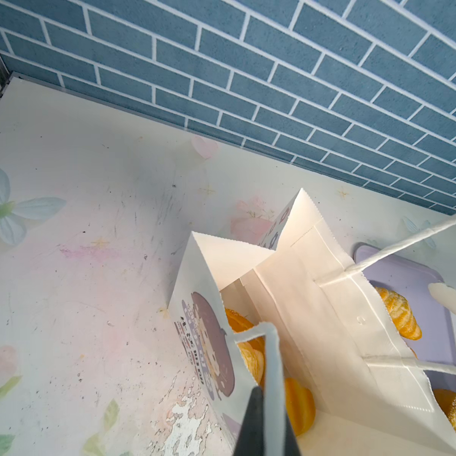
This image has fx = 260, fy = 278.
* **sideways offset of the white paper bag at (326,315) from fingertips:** right by 2.5 inches
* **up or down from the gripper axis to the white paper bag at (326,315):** down
